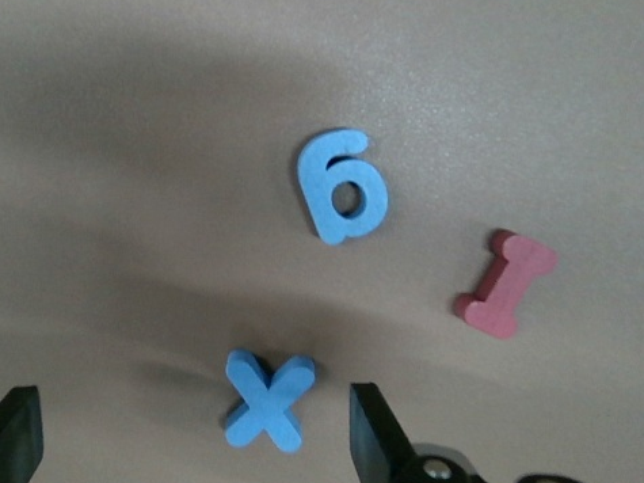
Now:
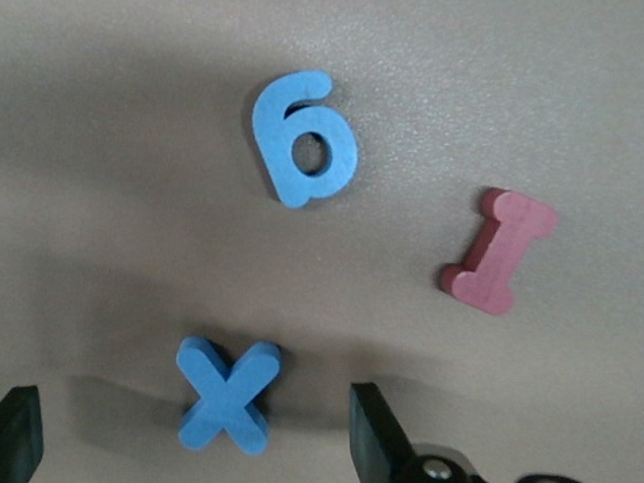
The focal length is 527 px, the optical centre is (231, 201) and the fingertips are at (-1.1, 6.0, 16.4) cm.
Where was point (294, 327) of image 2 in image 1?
[327, 344]
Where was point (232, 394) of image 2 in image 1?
[273, 400]
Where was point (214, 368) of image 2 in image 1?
[258, 377]
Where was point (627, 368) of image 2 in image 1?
[614, 385]
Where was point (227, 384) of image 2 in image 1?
[268, 392]
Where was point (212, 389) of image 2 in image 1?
[255, 396]
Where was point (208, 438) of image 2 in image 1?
[250, 437]
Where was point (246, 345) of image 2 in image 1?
[284, 357]
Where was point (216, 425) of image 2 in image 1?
[258, 426]
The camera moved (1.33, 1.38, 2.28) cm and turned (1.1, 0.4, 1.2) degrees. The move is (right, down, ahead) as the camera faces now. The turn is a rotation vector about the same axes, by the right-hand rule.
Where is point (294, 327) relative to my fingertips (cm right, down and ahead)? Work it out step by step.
Match in image 1: (327, 344)
Lens distortion: small
Corrected for the turn = (327, 344) rotated by (-1.1, -0.4, -1.2) degrees = (327, 353)
Disparity in x = 327 - 294 = 33 px
Pixels from centre = 327 - 231 = 96 px
Depth = (focal length × move right - pixels from centre × move ahead) / disparity = (527 × 1.33 - 96 × 2.28) / 33 = (700.91 - 218.88) / 33 = 482.03 / 33 = 14.6 cm
Right of the camera = (x - centre x) × depth / focal length = (294 - 231) × 14.6 / 527 = 1.7 cm
Down from the camera = (y - centre y) × depth / focal length = (327 - 201) × 14.6 / 527 = 3.5 cm
Offset = (right, down, depth) - fingertips = (1.7, 3.5, 14.6) - (-1.1, 6.0, 16.4) = (2.8, -2.5, -1.8) cm
Is that point where the fingertips would close? no
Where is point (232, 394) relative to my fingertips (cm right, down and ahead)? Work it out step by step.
Match in image 1: (273, 400)
Lens distortion: small
Corrected for the turn = (273, 400) rotated by (-1.1, -0.4, -1.2) degrees = (274, 411)
Disparity in x = 274 - 232 = 42 px
Pixels from centre = 274 - 231 = 43 px
Depth = (focal length × move right - pixels from centre × move ahead) / disparity = (527 × 1.33 - 43 × 2.28) / 42 = (700.91 - 98.04) / 42 = 602.87 / 42 = 14.4 cm
Right of the camera = (x - centre x) × depth / focal length = (232 - 231) × 14.4 / 527 = 0.0 cm
Down from the camera = (y - centre y) × depth / focal length = (394 - 201) × 14.4 / 527 = 5.3 cm
Offset = (right, down, depth) - fingertips = (0.0, 5.3, 14.4) - (-1.1, 6.0, 16.4) = (1.1, -0.7, -2.0) cm
Is that point where the fingertips would close? yes
